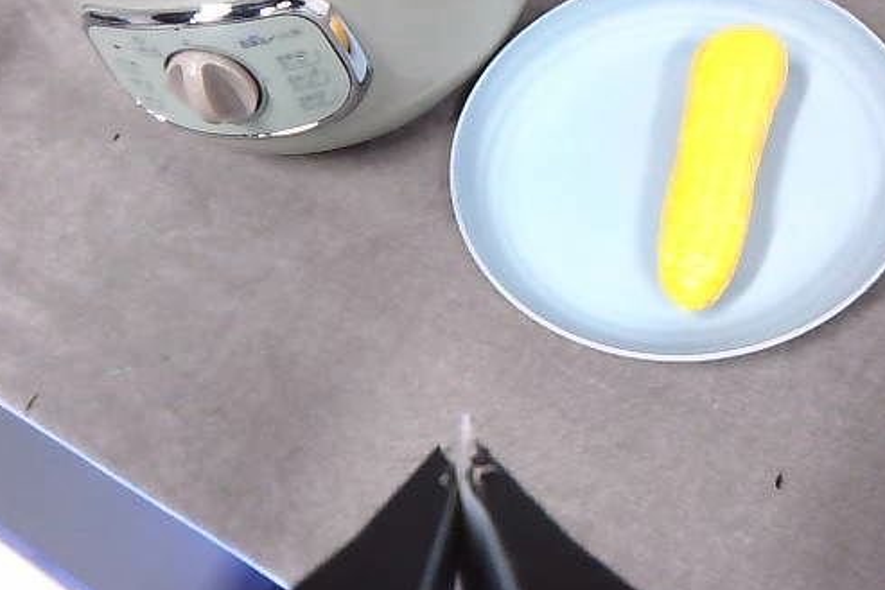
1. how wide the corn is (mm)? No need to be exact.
34 mm
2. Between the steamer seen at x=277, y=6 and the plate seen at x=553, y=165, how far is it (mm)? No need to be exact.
145 mm
